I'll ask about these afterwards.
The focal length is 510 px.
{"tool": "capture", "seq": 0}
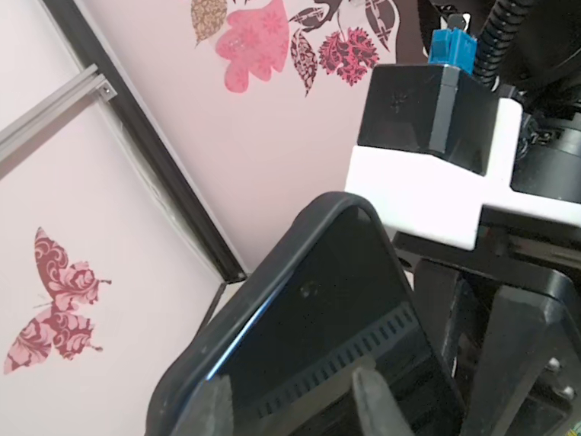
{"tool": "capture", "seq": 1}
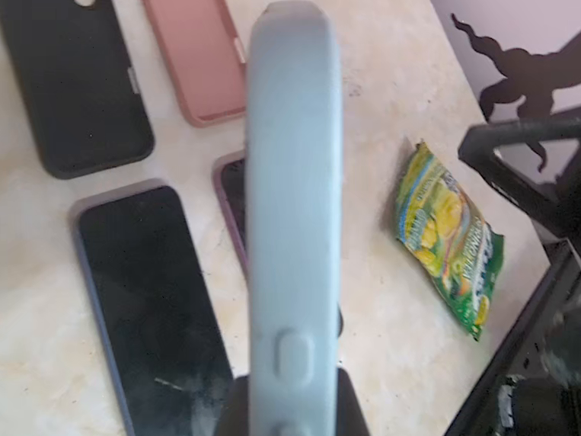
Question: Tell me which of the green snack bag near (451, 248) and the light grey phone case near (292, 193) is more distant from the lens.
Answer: the green snack bag

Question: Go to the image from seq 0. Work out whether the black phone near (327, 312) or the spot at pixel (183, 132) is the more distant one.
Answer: the spot at pixel (183, 132)

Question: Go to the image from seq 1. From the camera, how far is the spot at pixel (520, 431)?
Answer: 0.519 m

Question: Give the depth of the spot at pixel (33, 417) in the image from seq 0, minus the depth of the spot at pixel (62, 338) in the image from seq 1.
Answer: 0.406 m

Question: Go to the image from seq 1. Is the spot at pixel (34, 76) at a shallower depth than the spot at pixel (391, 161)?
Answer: yes

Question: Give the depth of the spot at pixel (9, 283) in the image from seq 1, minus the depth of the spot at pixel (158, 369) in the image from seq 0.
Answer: -0.578 m

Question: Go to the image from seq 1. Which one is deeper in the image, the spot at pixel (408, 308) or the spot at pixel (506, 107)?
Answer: the spot at pixel (506, 107)

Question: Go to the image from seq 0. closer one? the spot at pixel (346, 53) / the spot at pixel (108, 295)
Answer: the spot at pixel (346, 53)

